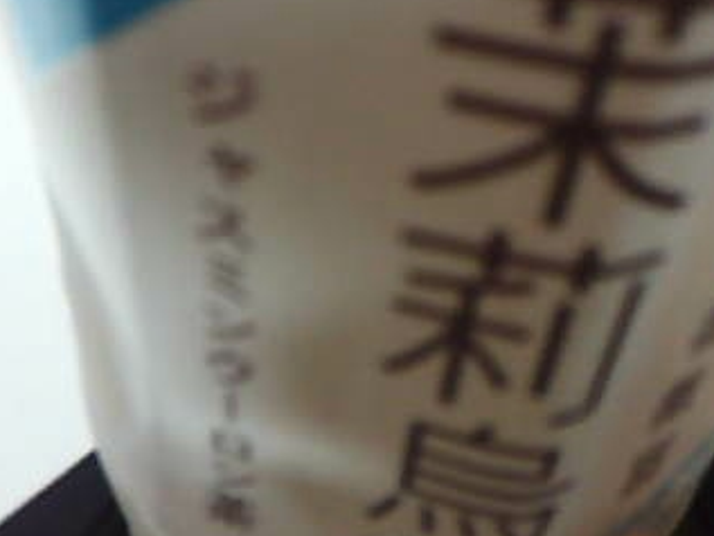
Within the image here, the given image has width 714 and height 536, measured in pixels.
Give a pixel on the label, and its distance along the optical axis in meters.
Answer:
(498, 257), 0.043 meters

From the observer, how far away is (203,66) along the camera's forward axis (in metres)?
0.042

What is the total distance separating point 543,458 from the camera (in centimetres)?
5.0

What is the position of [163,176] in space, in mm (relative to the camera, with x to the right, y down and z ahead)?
(-9, -4, 45)

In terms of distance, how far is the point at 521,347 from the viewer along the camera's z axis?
0.045m

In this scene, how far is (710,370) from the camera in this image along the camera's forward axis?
0.526 feet

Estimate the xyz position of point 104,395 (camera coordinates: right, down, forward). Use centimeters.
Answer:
(-1.5, 0.8, 6.5)

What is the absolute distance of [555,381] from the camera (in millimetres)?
47

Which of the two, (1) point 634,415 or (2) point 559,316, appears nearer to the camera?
(2) point 559,316

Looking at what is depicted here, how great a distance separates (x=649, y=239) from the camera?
4.6 cm

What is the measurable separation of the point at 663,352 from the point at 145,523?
53 millimetres

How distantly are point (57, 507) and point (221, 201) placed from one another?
60mm

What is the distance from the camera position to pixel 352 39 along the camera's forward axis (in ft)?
0.132

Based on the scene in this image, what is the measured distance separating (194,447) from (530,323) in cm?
2.2

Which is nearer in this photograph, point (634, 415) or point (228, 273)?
point (228, 273)

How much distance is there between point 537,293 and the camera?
0.143ft

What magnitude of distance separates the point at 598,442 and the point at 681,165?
1.6cm
